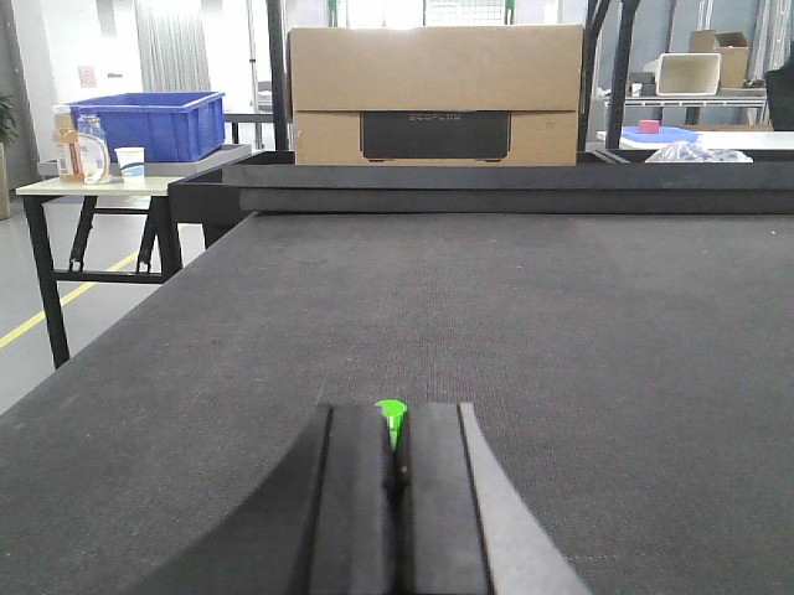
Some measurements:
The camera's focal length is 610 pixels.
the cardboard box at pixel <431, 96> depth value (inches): 37
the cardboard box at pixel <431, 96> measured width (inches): 8
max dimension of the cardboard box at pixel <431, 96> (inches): 18
